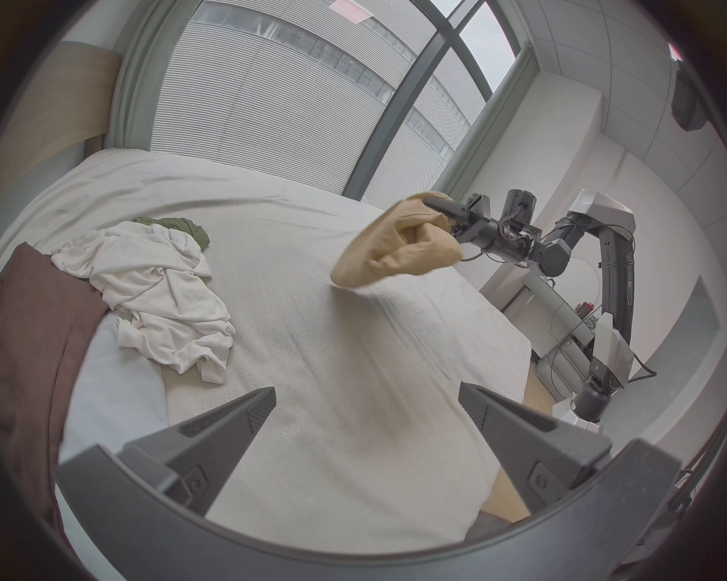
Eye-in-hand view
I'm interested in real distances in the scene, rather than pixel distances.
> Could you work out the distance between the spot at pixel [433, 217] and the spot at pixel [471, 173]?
196 cm
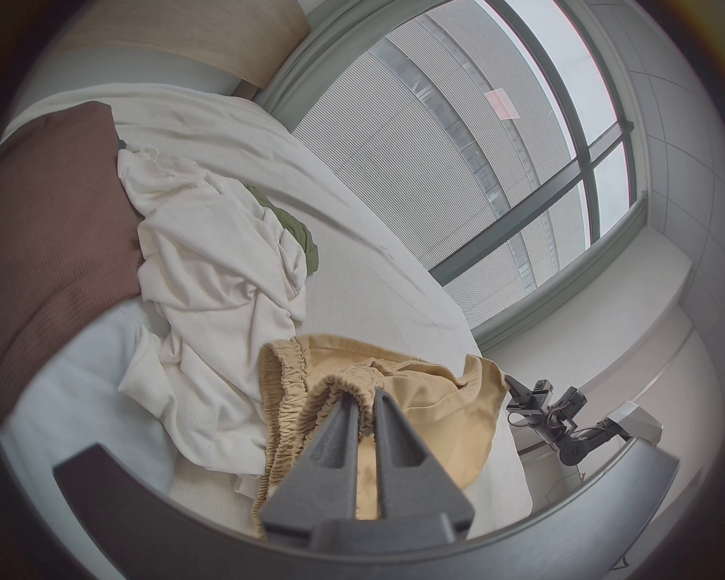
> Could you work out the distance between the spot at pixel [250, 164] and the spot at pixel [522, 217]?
155 cm
